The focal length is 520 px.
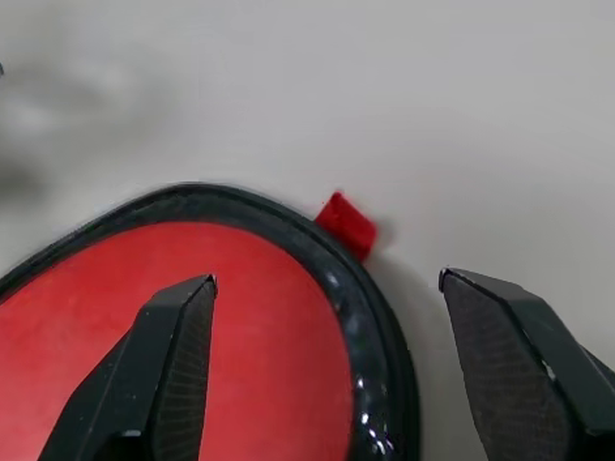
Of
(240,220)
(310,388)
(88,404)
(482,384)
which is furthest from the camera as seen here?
(240,220)

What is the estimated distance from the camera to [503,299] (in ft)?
0.261

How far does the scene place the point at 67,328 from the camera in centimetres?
18.7

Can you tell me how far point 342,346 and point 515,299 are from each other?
0.066 m

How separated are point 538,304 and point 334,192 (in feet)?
0.394

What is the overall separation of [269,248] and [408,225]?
0.047 m

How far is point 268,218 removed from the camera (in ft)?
0.589

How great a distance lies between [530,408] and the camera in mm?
70

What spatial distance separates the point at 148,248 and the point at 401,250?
0.094 m

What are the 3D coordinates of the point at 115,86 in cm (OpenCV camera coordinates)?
(-10.7, -8.0, 28.2)

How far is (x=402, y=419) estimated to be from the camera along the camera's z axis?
0.415 ft

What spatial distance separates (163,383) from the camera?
2.54 inches

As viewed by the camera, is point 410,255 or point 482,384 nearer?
point 482,384

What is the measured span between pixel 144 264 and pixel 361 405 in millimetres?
100

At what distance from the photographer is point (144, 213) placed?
206 mm

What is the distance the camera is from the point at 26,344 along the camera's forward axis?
18.8 centimetres

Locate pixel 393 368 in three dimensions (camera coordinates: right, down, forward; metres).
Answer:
(0.022, 0.036, 0.133)

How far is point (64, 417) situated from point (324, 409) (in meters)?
0.078

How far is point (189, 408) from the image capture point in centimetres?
7.4

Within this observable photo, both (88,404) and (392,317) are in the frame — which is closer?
(88,404)

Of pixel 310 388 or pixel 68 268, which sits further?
pixel 68 268

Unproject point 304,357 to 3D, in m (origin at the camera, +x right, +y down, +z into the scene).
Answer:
(-0.001, 0.034, 0.138)

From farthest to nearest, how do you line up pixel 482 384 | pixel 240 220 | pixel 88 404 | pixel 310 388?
pixel 240 220
pixel 310 388
pixel 482 384
pixel 88 404
